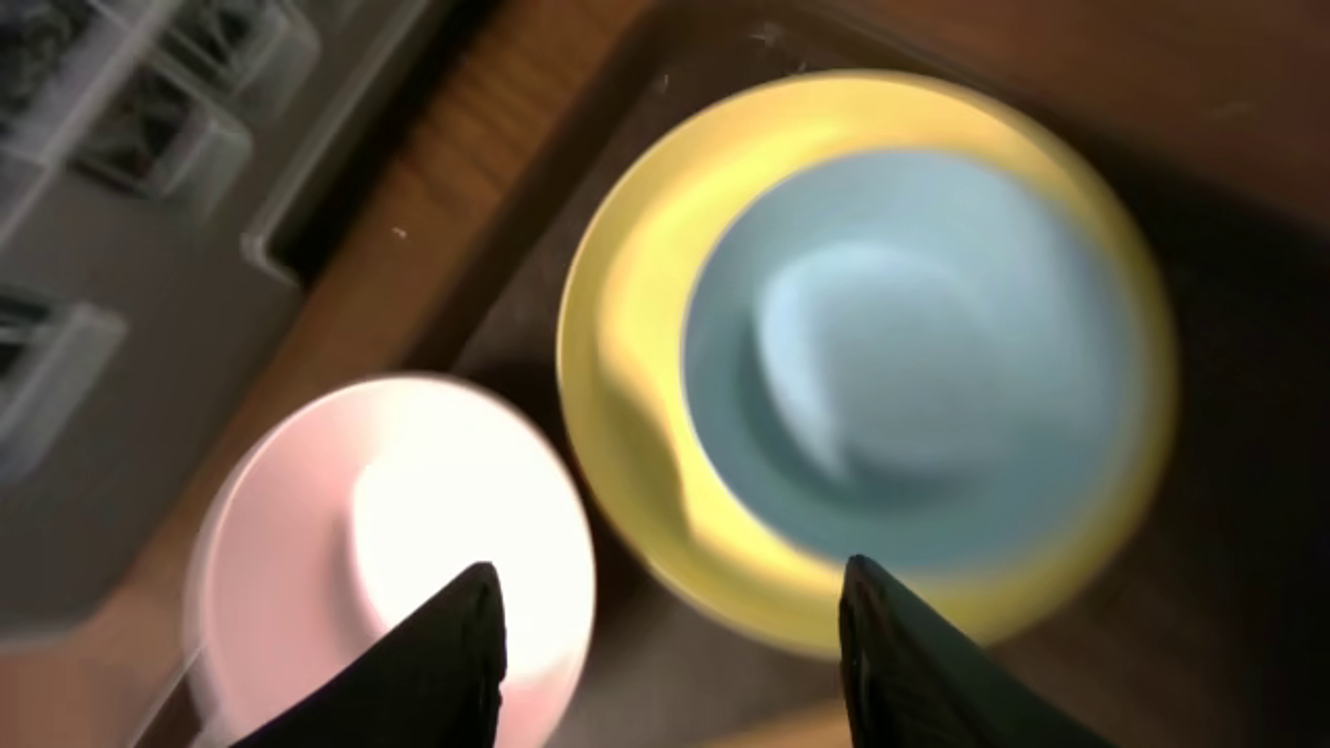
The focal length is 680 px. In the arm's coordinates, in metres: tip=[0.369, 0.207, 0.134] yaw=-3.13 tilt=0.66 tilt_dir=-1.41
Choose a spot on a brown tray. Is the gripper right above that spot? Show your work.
Brown tray: at (1175, 661)
Going straight down, the gripper lands at: (706, 566)
Error right in the image ≈ 0.147 m
Error up in the image ≈ -0.029 m
Image right, in the arm's axes = (cos(yaw), sin(yaw)) = (cos(-3.13), sin(-3.13)) = (-1.000, -0.012)
Image up, in the arm's axes = (-sin(yaw), cos(yaw)) = (0.012, -1.000)
Move = error right × image right + error up × image up = 0.147 × (-1.000, -0.012) + (-0.029) × (0.012, -1.000) = (-0.147, 0.027) m
Target = tip + move = (0.369, 0.207) + (-0.147, 0.027) = (0.222, 0.234) m
Length of the move = √((-0.147)² + 0.027²) = 0.149 m
Lined up (within 0.02 m)? 0.149 ≥ 0.02, so no
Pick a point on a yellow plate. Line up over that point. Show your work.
Yellow plate: at (811, 117)
Going straight down, the gripper lands at: (706, 566)
Error right in the image ≈ 0.040 m
Error up in the image ≈ 0.157 m
Image right, in the arm's axes = (cos(yaw), sin(yaw)) = (cos(-3.13), sin(-3.13)) = (-1.000, -0.012)
Image up, in the arm's axes = (-sin(yaw), cos(yaw)) = (0.012, -1.000)
Move = error right × image right + error up × image up = 0.040 × (-1.000, -0.012) + 0.157 × (0.012, -1.000) = (-0.038, -0.157) m
Target = tip + move = (0.369, 0.207) + (-0.038, -0.157) = (0.331, 0.050) m
Length of the move = √((-0.038)² + (-0.157)²) = 0.162 m
Lined up already (within 0.02 m)? 0.162 ≥ 0.02, so no
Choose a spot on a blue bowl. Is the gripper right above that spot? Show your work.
Blue bowl: at (917, 362)
Going straight down, the gripper lands at: (706, 566)
Error right in the image ≈ 0.073 m
Error up in the image ≈ 0.067 m
Image right, in the arm's axes = (cos(yaw), sin(yaw)) = (cos(-3.13), sin(-3.13)) = (-1.000, -0.012)
Image up, in the arm's axes = (-sin(yaw), cos(yaw)) = (0.012, -1.000)
Move = error right × image right + error up × image up = 0.073 × (-1.000, -0.012) + 0.067 × (0.012, -1.000) = (-0.072, -0.068) m
Target = tip + move = (0.369, 0.207) + (-0.072, -0.068) = (0.297, 0.139) m
Length of the move = √((-0.072)² + (-0.068)²) = 0.099 m
Lined up (within 0.02 m)? 0.099 ≥ 0.02, so no
